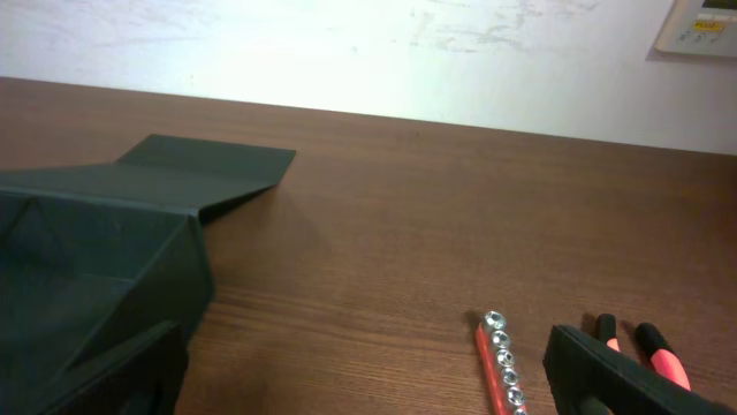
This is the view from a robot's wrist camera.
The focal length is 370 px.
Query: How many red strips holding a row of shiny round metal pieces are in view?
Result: One
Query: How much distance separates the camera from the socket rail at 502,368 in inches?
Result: 9.8 inches
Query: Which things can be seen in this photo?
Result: An open dark green box, a red rail with metal sockets, two red-and-black handles, a brown wood-look surface, a pale wall with part of a white device, and dark gripper fingers.
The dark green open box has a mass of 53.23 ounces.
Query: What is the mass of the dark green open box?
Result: 53.23 ounces
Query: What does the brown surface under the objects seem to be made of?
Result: Wood or a wood-look material
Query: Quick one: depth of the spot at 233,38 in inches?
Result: 22.2 inches
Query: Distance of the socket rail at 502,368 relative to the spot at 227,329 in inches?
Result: 7.7 inches
